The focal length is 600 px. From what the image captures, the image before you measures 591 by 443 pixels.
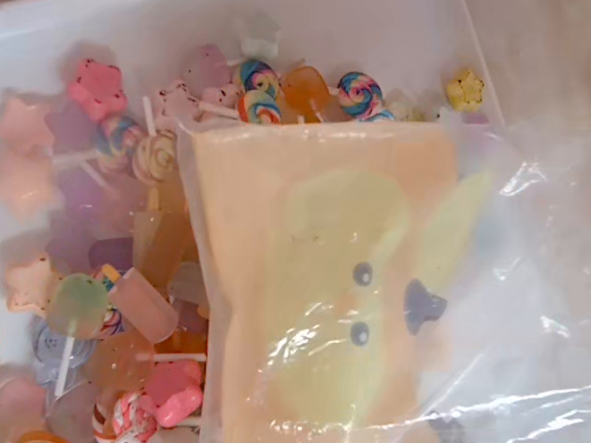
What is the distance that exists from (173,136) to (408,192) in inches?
4.36

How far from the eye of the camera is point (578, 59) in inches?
16.13

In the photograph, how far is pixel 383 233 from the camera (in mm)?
203

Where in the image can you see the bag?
(520, 335)

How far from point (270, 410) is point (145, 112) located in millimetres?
130

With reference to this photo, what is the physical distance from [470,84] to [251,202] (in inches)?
7.84

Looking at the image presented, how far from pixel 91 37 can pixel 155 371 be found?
133 millimetres

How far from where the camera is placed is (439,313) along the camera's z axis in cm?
20.8

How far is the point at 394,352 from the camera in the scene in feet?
0.664

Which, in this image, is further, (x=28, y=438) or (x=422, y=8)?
(x=422, y=8)

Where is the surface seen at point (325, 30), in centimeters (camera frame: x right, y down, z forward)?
(1.6, -9.3, 31.0)

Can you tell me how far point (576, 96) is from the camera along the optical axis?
405 mm

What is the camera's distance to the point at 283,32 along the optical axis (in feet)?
0.972

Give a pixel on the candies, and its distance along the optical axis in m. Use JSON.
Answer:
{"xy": [93, 288], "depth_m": 0.228}

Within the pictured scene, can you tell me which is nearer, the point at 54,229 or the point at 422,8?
the point at 54,229

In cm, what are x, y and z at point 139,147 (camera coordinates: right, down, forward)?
(-6.5, -2.9, 25.2)

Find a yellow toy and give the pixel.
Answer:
(333, 288)

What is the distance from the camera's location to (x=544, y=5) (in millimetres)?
399

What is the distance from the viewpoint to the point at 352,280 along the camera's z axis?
198 millimetres
